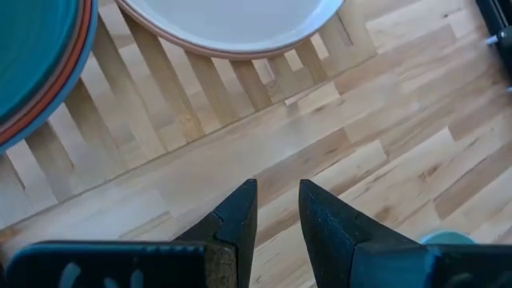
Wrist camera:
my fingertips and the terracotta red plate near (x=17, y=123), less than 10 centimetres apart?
No.
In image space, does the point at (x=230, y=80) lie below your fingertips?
No.
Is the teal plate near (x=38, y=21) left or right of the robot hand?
Left.
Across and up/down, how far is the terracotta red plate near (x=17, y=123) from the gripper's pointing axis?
Left: 12.8 centimetres and up: 2.3 centimetres.
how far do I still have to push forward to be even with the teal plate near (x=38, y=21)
4.3 centimetres.
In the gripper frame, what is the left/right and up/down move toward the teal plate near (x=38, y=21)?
Left: 11.8 centimetres and up: 7.0 centimetres.
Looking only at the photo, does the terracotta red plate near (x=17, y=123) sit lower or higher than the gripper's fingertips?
Higher.
